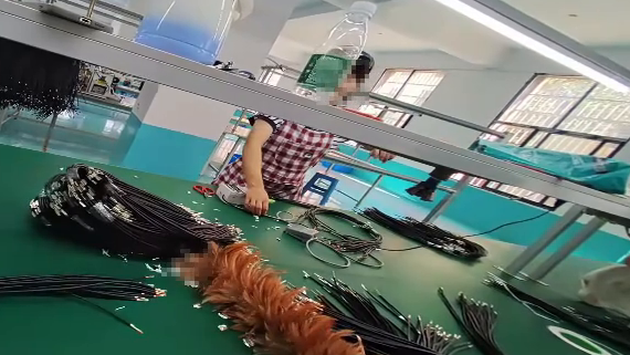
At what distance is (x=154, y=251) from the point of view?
63.2cm

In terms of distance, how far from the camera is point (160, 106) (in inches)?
73.38

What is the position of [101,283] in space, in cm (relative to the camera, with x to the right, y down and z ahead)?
(-30.2, 21.7, 45.1)

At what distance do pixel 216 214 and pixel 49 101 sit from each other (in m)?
1.358

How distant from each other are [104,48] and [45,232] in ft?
1.513

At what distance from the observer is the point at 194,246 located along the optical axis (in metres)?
0.678

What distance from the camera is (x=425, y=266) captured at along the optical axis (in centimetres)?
150.0

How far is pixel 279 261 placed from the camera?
0.905 meters

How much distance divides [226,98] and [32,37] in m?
0.235

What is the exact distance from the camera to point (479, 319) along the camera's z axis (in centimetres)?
109.8

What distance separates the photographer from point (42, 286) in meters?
0.375

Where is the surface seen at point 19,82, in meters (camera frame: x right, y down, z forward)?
(-1.359, -0.626, 1.285)

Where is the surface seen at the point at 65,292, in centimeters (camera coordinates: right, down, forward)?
(-33.5, 22.4, 40.7)

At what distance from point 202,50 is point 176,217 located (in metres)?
0.529

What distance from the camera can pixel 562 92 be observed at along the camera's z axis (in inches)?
420.16

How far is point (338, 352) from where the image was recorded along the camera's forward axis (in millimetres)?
530
